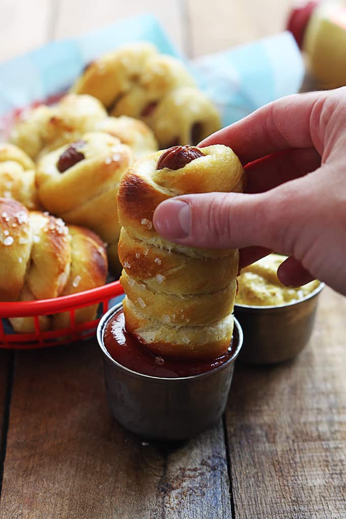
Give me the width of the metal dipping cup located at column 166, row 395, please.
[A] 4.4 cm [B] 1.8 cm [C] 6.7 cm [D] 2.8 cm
C
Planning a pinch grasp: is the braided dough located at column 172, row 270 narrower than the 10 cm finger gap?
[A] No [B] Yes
B
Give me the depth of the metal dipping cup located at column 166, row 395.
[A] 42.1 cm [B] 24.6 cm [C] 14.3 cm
A
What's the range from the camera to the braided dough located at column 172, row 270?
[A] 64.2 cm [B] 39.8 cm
B
